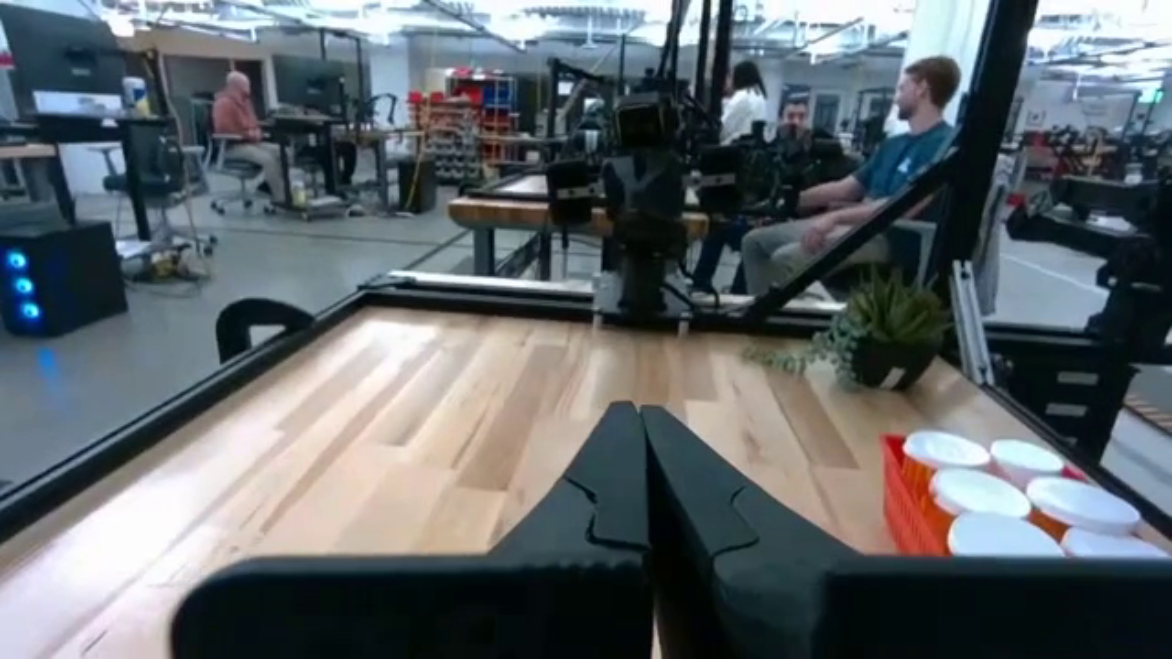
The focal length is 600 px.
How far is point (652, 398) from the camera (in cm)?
57.0
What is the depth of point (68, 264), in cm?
313.0
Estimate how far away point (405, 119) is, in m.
4.806
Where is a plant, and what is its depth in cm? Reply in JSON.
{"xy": [892, 313], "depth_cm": 57.3}
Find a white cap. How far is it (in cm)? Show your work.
Pixel: (986, 533)
Opposite edges: (949, 534), (1048, 536)
Apparent span = sqrt((1048 - 949)^2 + (536 - 534)^2) = 99 px
True span: about 4.5 cm
Depth = focal length * true span / apparent span = 600 * 4.5 / 99 = 27.3 cm
